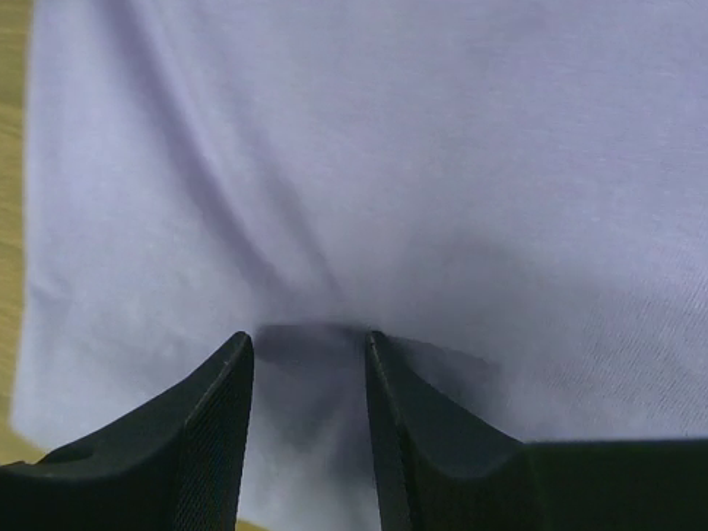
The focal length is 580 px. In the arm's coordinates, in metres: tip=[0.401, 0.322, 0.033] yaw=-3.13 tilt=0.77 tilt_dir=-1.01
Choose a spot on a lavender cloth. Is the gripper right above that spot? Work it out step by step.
Lavender cloth: pixel (492, 142)
Where the gripper would land: (336, 325)
Gap right in the image ≈ 0.042 m
Gap up in the image ≈ 0.052 m
Image right, in the arm's axes = (cos(yaw), sin(yaw)) = (cos(-3.13), sin(-3.13)) = (-1.000, -0.012)
Image up, in the arm's axes = (-sin(yaw), cos(yaw)) = (0.012, -1.000)
Move = gap right × image right + gap up × image up = 0.042 × (-1.000, -0.012) + 0.052 × (0.012, -1.000) = (-0.041, -0.053) m
New position = tip + move = (0.401, 0.322) + (-0.041, -0.053) = (0.360, 0.269) m
Length of the move = √((-0.041)² + (-0.053)²) = 0.067 m
Lined up (within 0.02 m)? 0.067 ≥ 0.02, so no
